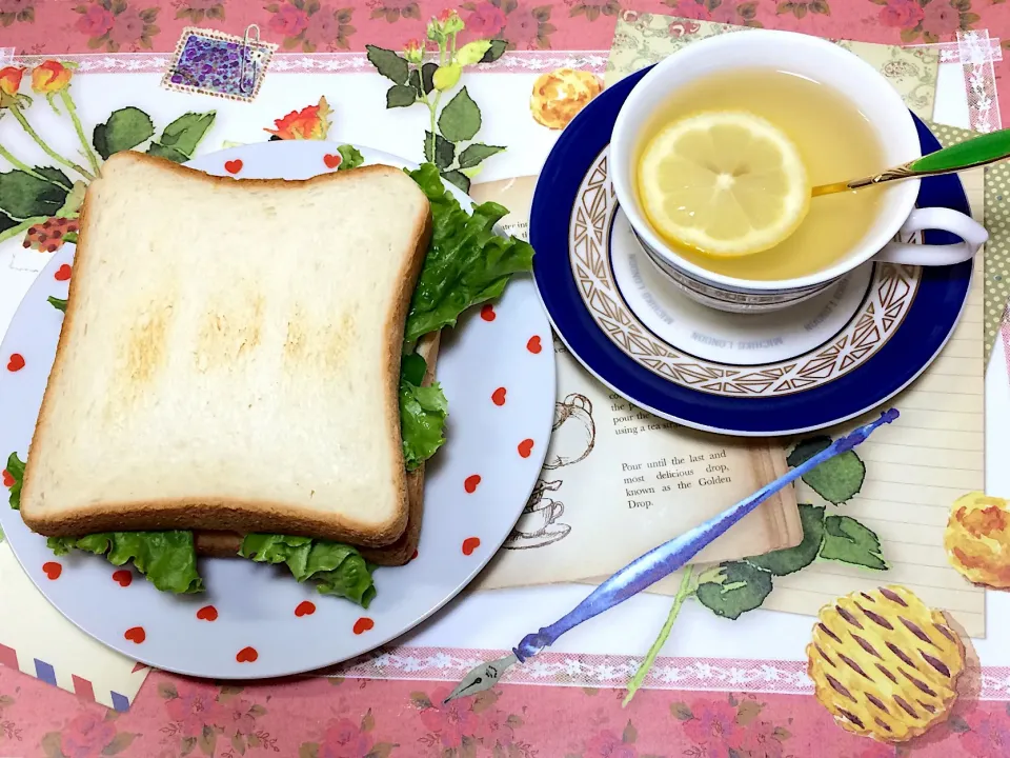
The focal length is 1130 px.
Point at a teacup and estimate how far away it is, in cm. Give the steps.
Location: (859, 96)
Opposite edges: (622, 108), (985, 238)
Span in pixels = √((985 − 622)² + (238 − 108)²) = 386 px
Real span ≈ 12.0 cm
Distance from the camera = focal length × real span / span in pixels = 1130 × 12.0 / 386 = 35.1 cm
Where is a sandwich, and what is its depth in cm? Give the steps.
Location: (255, 368)
Opposite edges: (48, 541), (495, 204)
Span in pixels = √((495 − 48)² + (541 − 204)²) = 560 px
Real span ≈ 18.3 cm
Distance from the camera = focal length × real span / span in pixels = 1130 × 18.3 / 560 = 36.9 cm
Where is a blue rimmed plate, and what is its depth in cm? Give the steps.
Location: (723, 345)
Opposite edges: (537, 254), (925, 367)
Span in pixels = √((925 − 537)² + (367 − 254)²) = 404 px
Real span ≈ 13.3 cm
Distance from the camera = focal length × real span / span in pixels = 1130 × 13.3 / 404 = 37.2 cm
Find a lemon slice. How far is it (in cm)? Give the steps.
Location: (723, 184)
Opposite edges: (639, 170), (809, 197)
Span in pixels = √((809 − 639)² + (197 − 170)²) = 172 px
Real span ≈ 5.5 cm
Distance from the camera = focal length × real span / span in pixels = 1130 × 5.5 / 172 = 36.1 cm
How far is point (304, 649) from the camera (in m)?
0.365
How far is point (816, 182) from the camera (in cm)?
36.8
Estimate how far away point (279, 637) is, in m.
0.368
